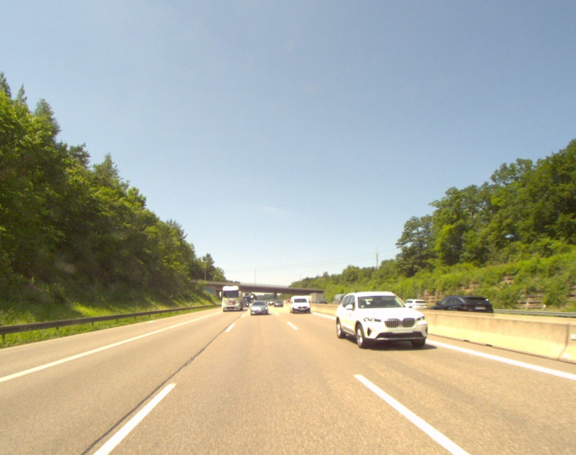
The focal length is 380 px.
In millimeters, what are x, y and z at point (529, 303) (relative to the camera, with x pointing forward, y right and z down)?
(43119, 26082, 8642)

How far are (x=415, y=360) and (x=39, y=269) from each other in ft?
105

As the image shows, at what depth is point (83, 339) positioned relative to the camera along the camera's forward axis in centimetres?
1622

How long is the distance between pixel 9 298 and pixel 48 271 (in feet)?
36.4

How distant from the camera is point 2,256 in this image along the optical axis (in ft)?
89.6

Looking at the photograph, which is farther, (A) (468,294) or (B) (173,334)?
(A) (468,294)

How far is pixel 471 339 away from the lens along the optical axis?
461 inches

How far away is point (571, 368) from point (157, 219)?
74079 mm

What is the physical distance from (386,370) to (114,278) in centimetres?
4359

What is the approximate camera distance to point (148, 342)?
1445cm

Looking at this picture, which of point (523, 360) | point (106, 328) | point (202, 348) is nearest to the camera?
point (523, 360)

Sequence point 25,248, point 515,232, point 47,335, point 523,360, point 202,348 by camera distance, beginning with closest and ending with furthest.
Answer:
1. point 523,360
2. point 202,348
3. point 47,335
4. point 25,248
5. point 515,232

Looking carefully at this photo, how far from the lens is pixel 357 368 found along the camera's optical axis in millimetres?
8243

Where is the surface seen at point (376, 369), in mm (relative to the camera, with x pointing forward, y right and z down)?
(8170, 1934, 3171)

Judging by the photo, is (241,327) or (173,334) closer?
(173,334)

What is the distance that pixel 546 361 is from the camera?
8.56m

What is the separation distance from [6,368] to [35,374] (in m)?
1.72

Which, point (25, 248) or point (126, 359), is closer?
point (126, 359)

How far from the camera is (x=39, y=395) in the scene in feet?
20.4

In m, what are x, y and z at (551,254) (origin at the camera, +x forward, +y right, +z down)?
(46.09, 29.42, 3.53)

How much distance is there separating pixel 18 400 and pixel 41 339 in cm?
1116

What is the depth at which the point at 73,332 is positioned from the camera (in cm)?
1779

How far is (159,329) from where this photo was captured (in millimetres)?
21128
